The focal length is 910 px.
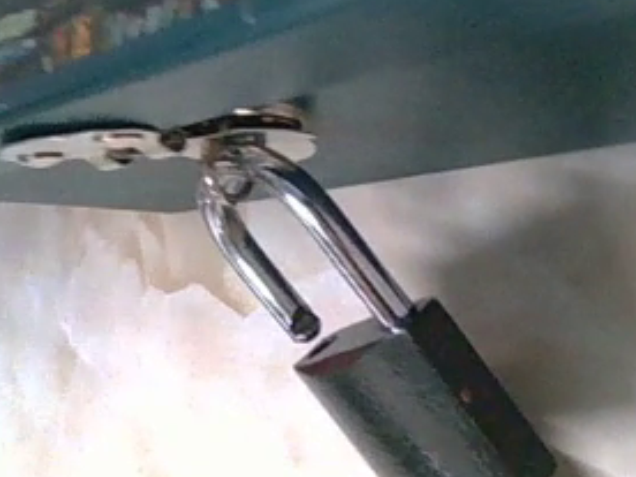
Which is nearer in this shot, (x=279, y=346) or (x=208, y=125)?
(x=208, y=125)

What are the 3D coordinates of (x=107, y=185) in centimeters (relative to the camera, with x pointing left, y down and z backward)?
(3.2, -0.8, -14.4)

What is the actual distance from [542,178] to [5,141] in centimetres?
7.4

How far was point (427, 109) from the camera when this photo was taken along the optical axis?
0.10 meters

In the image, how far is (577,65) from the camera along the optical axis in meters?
0.08

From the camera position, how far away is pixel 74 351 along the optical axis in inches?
8.96

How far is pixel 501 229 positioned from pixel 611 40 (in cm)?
6.5

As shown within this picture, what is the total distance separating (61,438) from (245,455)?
0.07 metres

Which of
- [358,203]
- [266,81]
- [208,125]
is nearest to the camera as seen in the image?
[266,81]

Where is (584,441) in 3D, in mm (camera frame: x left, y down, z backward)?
(-38, 29, -126)

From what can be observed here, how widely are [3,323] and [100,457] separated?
0.06 m

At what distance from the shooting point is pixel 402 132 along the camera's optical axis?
11.5cm

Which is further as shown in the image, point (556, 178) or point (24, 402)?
point (24, 402)

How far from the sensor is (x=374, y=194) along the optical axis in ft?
0.52

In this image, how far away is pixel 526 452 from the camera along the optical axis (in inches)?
4.50

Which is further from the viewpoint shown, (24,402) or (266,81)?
(24,402)

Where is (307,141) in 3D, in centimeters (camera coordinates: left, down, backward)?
(0.1, -1.2, -11.2)

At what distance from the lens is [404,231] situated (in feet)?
0.50

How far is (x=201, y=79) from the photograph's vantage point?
78mm

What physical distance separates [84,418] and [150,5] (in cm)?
16.6

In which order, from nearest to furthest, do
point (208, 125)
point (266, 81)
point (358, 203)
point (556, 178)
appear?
point (266, 81) < point (208, 125) < point (556, 178) < point (358, 203)

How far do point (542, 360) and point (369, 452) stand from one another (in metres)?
0.03

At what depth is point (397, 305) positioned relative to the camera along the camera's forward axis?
0.373 feet
